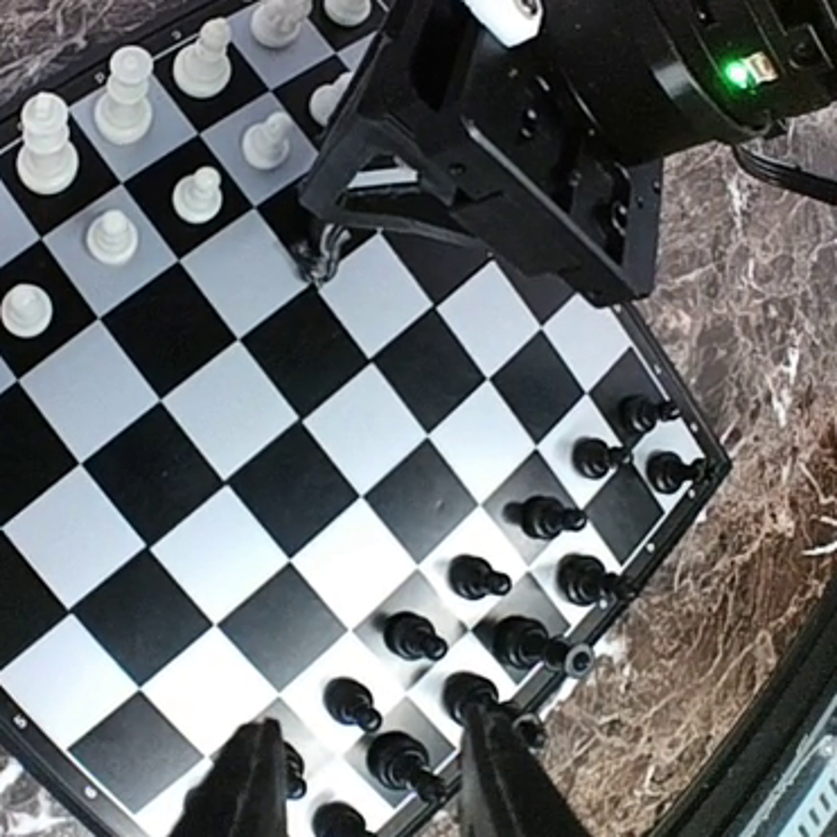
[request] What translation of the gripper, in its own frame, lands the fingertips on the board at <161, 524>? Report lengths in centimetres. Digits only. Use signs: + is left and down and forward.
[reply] (6.2, 5.6, 12.2)
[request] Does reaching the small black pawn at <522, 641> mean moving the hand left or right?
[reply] right
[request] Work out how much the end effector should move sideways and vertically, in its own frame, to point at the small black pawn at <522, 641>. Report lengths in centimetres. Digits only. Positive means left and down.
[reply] (-5.7, 11.6)
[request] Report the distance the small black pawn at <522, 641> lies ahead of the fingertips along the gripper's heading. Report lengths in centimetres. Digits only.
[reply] 13.1
